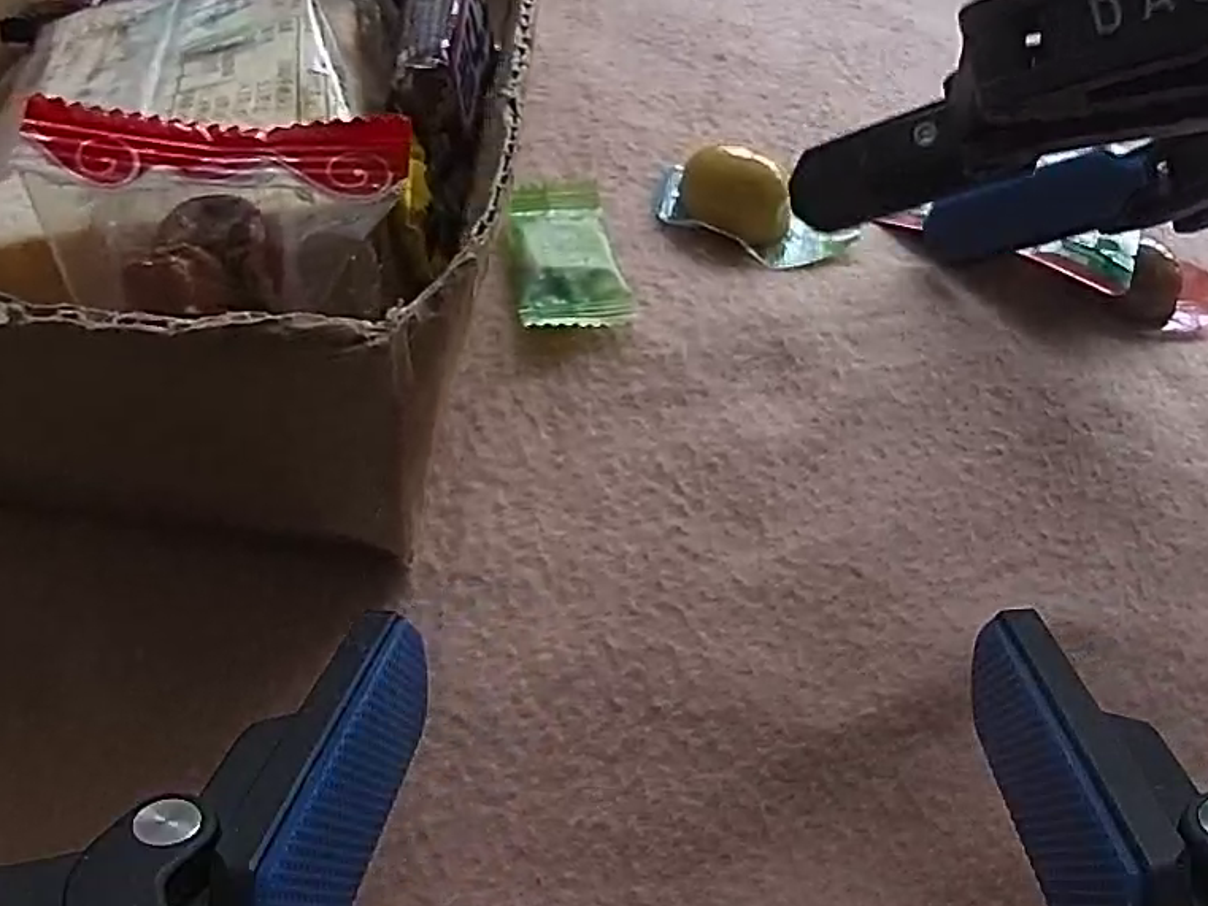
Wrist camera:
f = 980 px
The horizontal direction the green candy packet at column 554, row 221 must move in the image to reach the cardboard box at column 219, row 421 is left.
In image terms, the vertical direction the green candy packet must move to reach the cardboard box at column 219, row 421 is down.
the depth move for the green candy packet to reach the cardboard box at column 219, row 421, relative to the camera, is closer
